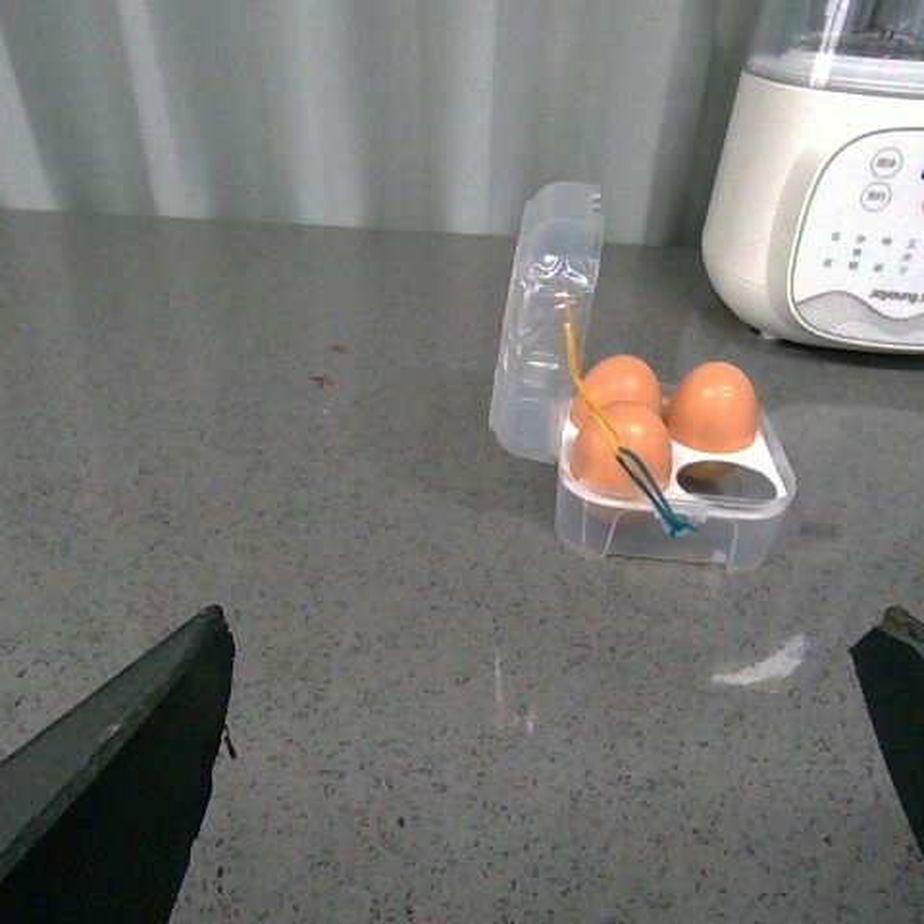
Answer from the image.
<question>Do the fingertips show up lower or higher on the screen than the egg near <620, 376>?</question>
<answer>The fingertips are lower in the 2D image.</answer>
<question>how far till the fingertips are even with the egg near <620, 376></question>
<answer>Still 24.7 cm.</answer>
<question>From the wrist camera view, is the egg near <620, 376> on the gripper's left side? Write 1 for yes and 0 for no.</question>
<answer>0</answer>
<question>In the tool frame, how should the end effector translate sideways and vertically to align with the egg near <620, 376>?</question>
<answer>Go 5.7 cm to the right and 6.7 cm down.</answer>
